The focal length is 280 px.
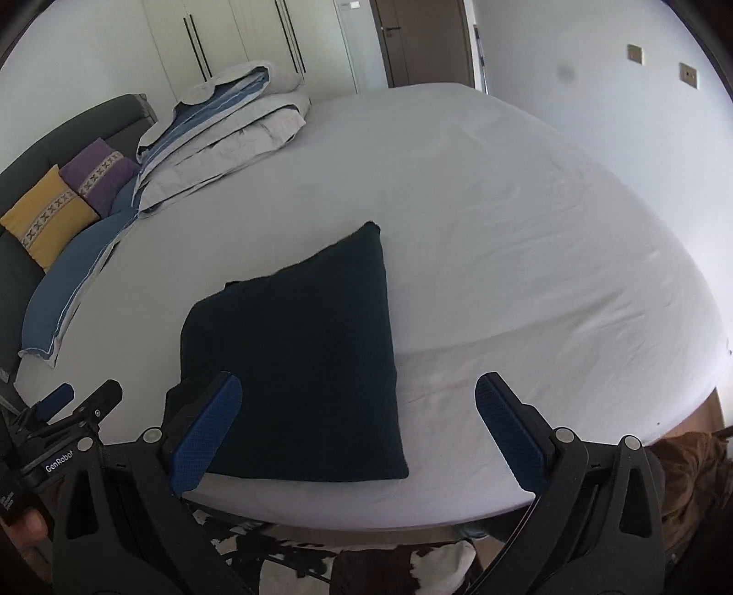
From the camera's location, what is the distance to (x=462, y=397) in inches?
9.99

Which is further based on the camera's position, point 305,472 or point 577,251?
point 577,251

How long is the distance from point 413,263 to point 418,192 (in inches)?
7.23

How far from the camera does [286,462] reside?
223 millimetres

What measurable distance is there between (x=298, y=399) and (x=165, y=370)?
0.750 feet

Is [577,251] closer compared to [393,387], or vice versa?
[393,387]

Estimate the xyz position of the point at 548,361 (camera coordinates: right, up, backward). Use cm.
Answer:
(19.2, -6.7, -25.6)

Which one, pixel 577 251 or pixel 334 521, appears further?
pixel 577 251

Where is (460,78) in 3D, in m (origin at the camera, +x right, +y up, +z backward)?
(0.878, 2.130, -2.009)

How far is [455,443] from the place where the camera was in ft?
0.740

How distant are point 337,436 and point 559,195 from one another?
1.807ft

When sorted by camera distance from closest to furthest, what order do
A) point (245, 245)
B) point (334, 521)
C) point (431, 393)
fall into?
point (334, 521)
point (431, 393)
point (245, 245)

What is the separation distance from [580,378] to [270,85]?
3.699 feet

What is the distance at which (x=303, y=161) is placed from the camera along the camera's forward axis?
688 millimetres

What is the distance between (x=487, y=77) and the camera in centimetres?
188.4

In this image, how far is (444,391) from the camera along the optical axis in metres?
0.260

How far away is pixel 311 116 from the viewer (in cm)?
105.9

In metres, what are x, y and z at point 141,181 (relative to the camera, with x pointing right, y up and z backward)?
(-0.858, 0.444, -0.744)

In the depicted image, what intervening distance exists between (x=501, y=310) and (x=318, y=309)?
214 millimetres

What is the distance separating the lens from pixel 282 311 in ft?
1.091

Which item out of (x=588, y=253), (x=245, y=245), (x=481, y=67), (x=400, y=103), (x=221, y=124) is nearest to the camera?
(x=588, y=253)

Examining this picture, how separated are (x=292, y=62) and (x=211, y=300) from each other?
90.62 inches

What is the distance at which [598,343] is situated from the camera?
0.254 metres
